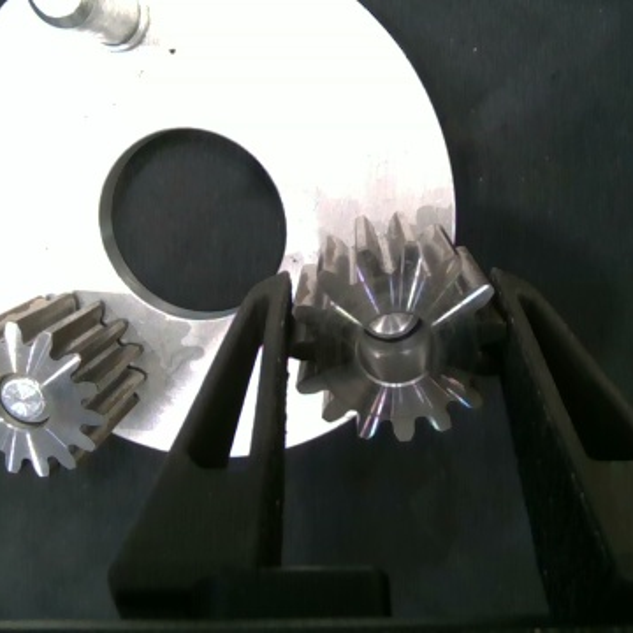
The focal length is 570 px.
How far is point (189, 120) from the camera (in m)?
0.141
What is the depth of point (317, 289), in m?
0.110
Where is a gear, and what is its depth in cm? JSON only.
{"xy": [44, 378], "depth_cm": 13.5}
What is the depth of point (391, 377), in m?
0.107
